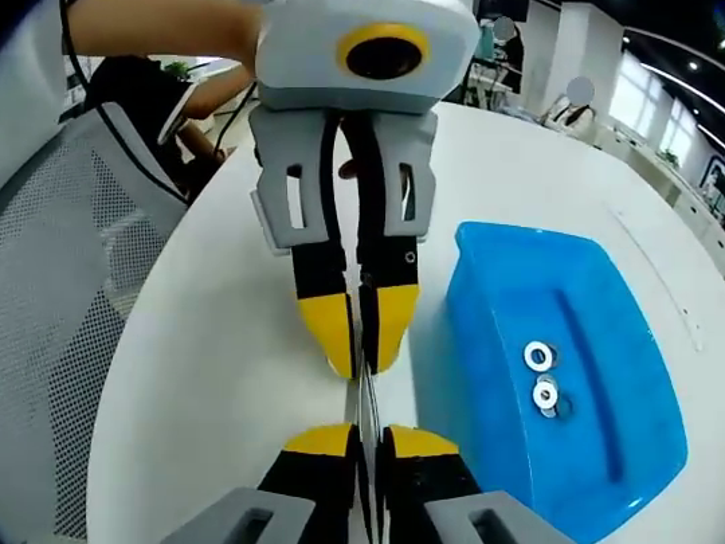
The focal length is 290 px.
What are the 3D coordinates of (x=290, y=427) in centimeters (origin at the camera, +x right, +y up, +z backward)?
(-3.6, -7.5, -12.0)

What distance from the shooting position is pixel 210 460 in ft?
0.34

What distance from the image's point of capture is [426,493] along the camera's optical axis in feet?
0.18

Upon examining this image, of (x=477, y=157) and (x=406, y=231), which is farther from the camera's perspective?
(x=477, y=157)

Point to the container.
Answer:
[612, 414]

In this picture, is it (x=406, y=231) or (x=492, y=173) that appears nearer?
(x=406, y=231)

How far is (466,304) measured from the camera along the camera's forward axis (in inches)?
5.71

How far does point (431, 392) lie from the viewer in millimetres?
136

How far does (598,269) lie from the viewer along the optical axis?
0.15 m

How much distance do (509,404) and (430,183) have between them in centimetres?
10.2

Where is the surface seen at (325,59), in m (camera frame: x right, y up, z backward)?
(-0.012, 0.067, -0.071)

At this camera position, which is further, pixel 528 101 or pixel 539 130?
pixel 528 101

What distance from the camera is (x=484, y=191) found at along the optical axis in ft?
0.95

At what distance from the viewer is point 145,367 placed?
5.21 inches

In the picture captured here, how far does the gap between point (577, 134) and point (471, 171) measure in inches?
84.70

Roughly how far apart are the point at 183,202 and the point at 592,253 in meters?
0.37

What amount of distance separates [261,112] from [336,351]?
0.361ft

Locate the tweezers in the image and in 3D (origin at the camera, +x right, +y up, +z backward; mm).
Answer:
(367, 396), at (2, -62, -131)

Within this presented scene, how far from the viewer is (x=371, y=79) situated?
82 mm
